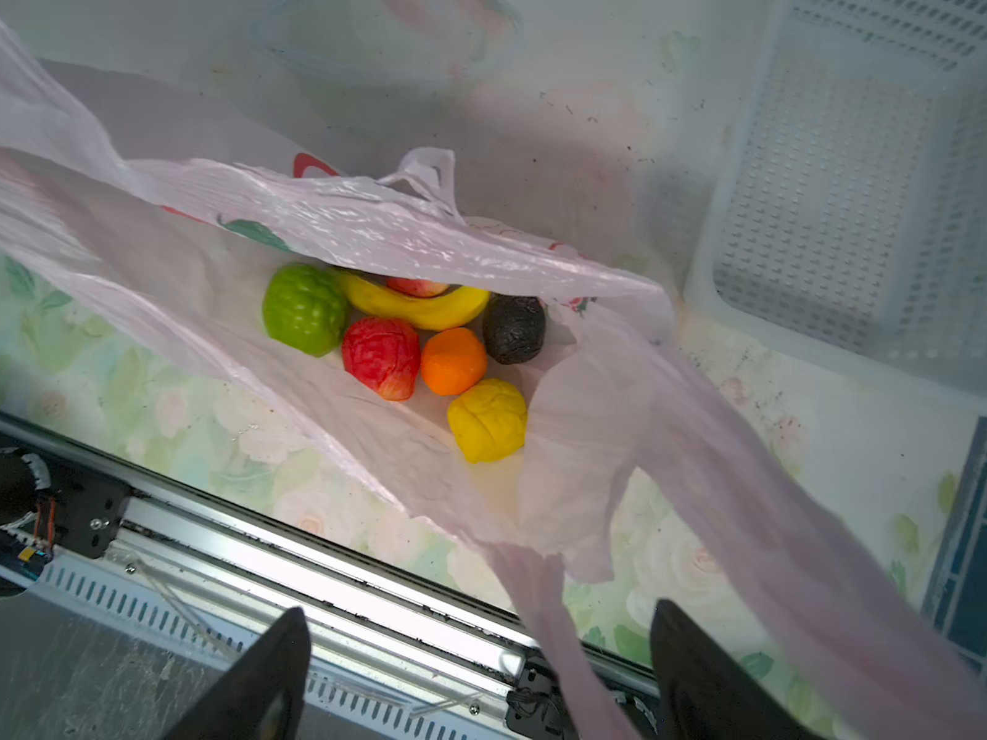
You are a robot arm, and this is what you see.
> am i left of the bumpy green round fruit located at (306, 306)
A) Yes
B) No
B
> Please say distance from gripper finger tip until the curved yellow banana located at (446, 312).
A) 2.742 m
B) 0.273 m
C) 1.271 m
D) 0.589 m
B
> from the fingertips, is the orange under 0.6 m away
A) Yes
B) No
A
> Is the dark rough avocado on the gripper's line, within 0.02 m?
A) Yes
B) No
B
